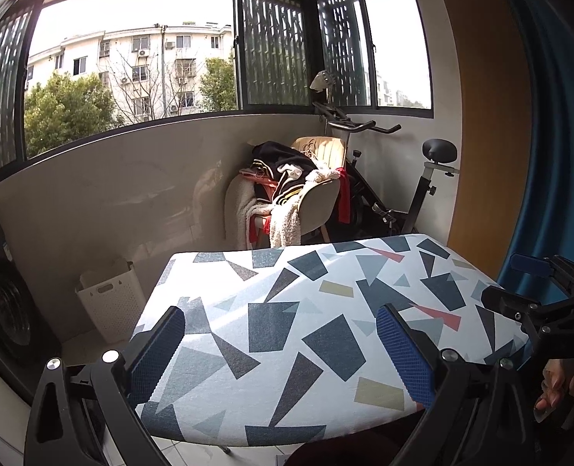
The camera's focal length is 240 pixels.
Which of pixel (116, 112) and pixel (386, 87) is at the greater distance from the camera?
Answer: I think pixel (386, 87).
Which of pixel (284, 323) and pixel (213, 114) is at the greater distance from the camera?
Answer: I think pixel (213, 114).
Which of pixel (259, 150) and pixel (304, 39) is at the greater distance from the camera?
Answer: I think pixel (304, 39).
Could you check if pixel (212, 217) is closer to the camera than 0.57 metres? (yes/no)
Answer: no
